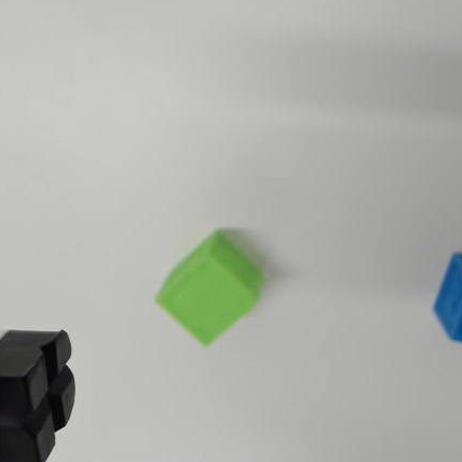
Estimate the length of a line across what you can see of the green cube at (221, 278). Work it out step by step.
Real span ≈ 7.3 cm
Endpoints: (179, 321), (245, 255)
Apparent span = sqrt((245 - 179)^2 + (321 - 255)^2) = 93 px
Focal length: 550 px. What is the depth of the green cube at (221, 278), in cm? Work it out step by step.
Distance from the camera = focal length * real span / apparent span = 550 * 7.3 / 93 = 43.2 cm
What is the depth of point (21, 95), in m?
0.416
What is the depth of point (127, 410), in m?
0.482
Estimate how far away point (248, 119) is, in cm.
42.2
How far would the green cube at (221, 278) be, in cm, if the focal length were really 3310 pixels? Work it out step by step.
Distance from the camera = focal length * real span / apparent span = 3310 * 7.3 / 93 = 259.8 cm
